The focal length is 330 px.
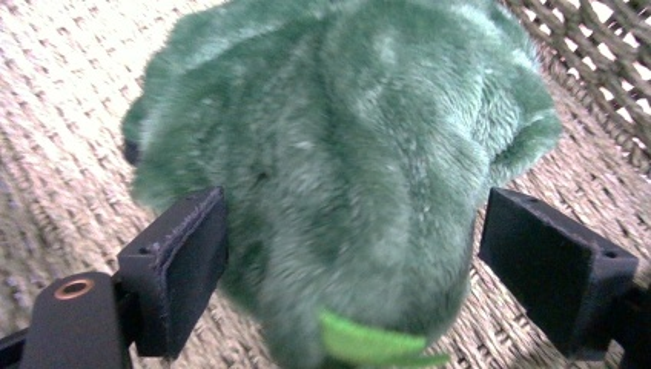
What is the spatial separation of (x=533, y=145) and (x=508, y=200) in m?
0.05

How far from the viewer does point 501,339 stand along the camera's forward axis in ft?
0.49

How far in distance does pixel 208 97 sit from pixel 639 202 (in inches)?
7.80

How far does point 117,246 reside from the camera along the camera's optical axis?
16.5 centimetres

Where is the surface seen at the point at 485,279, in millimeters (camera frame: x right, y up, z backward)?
(74, -44, -154)

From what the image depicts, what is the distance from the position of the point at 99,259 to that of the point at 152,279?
0.437ft

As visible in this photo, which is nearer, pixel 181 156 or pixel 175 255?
pixel 175 255

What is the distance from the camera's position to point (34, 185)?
171 millimetres

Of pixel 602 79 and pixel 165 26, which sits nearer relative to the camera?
pixel 602 79

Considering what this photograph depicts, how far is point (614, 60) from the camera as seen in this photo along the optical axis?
136mm

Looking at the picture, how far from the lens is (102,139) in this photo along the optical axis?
17.4cm

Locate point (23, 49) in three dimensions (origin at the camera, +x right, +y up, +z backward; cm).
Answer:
(-16.7, 7.4, -18.3)

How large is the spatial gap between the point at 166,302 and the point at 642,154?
0.20 metres

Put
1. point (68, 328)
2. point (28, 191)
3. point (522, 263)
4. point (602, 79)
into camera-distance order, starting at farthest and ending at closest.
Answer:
point (28, 191) > point (602, 79) > point (522, 263) > point (68, 328)

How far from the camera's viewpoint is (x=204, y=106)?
0.13 metres

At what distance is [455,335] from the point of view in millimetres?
152

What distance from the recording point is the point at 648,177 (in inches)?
6.07
